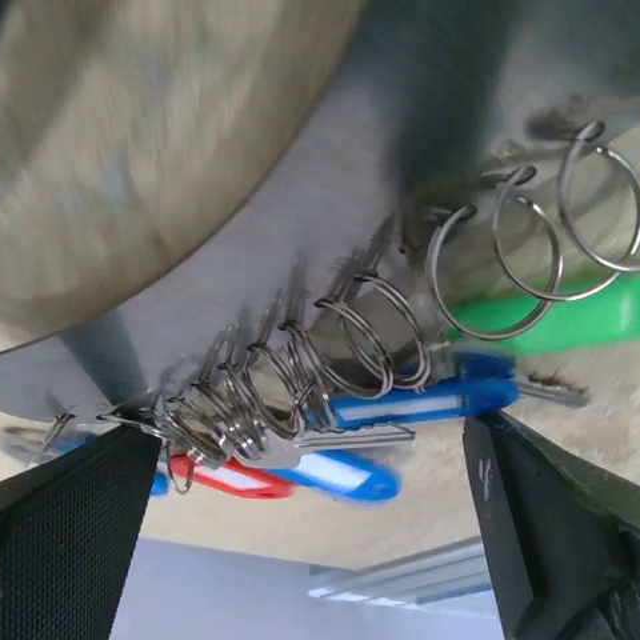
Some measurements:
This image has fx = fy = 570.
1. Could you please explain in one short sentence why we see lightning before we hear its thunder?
Light travels through air far faster than sound does.
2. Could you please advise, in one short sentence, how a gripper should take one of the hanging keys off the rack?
Please grasp its ring or tag gently and ease it off the hook without tugging on its neighbours.
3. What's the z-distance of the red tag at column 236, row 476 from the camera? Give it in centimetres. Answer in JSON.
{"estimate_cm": 17.5}
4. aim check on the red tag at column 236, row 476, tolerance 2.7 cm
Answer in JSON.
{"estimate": false}
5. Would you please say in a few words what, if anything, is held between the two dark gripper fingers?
Nothing appears to be held.
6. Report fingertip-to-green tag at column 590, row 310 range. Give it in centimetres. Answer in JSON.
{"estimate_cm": 7.1}
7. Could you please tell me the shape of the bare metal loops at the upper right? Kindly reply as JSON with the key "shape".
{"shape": "round ring"}
